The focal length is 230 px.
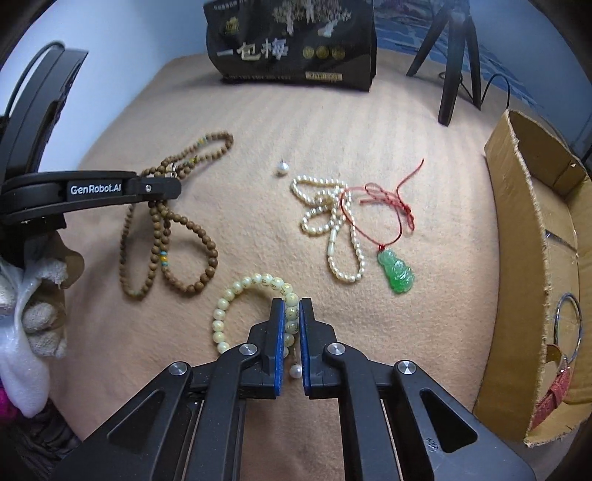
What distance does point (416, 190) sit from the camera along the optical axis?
15.7 centimetres

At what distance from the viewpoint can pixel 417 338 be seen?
11.6cm

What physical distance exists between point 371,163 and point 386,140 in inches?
1.48

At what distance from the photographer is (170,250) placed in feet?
0.552

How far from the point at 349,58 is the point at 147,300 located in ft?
1.050

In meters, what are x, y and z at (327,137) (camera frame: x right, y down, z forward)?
(0.033, -0.100, 0.192)

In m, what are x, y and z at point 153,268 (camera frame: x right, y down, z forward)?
(-0.111, 0.018, 0.158)

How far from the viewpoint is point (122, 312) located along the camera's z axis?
0.154 m

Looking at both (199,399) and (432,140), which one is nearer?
(199,399)

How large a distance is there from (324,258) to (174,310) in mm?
115

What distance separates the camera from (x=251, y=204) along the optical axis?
6.80 inches

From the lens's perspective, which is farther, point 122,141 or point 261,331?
point 122,141

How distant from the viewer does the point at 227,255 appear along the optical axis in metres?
0.158

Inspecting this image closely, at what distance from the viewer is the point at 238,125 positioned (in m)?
0.221

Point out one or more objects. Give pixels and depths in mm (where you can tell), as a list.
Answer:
- single pearl pendant (282, 168): 177 mm
- metal ring (568, 328)
- pearl necklace (333, 222)
- open cardboard box (525, 229)
- black printed bag (296, 44)
- pale yellow bead bracelet (237, 289)

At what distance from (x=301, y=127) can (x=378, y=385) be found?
0.711 ft

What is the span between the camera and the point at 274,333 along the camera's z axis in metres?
0.091

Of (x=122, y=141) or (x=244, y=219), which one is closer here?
(x=244, y=219)
